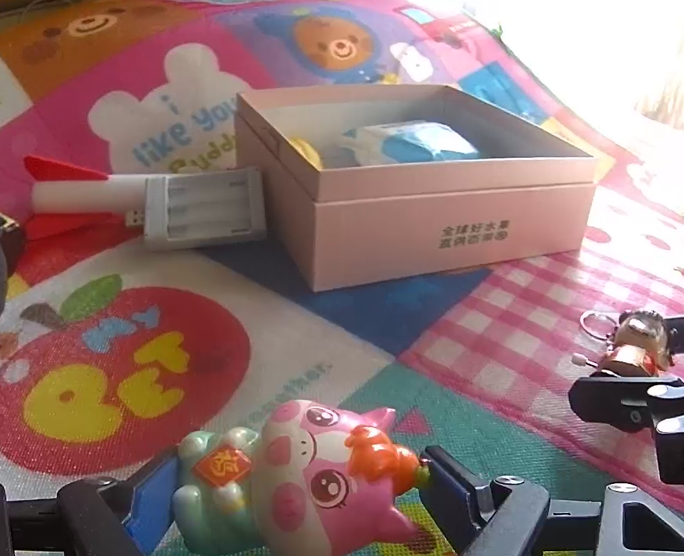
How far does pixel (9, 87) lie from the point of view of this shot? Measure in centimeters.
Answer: 37.5 cm
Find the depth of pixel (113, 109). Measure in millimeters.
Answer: 402 mm
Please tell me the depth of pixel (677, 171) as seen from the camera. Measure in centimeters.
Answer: 142.0 cm
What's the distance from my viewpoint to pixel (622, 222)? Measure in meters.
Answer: 0.395 m
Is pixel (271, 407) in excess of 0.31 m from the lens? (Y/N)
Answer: N
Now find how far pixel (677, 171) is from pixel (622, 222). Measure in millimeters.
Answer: 1381 mm
